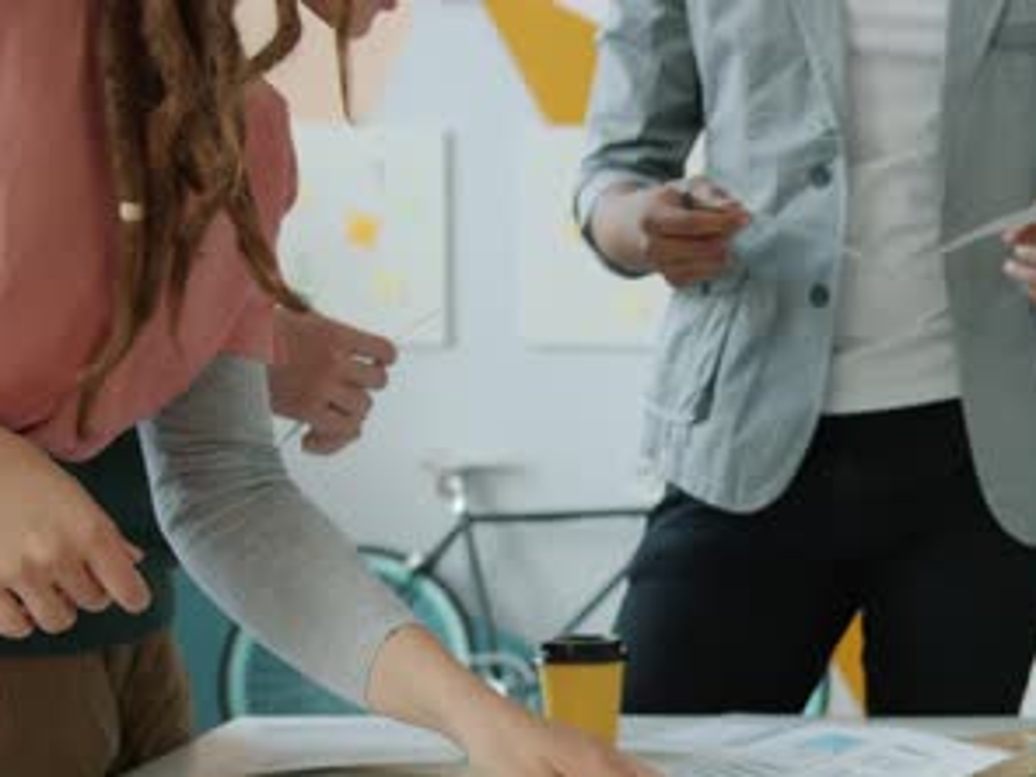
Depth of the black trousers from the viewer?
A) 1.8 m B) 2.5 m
B)
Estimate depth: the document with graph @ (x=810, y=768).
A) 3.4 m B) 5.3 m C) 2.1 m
C)
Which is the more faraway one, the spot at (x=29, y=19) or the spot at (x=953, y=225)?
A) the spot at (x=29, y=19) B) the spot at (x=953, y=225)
B)
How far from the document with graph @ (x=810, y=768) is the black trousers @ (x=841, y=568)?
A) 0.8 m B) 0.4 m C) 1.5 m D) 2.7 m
B)
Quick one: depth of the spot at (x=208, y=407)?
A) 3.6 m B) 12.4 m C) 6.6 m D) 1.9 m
D)
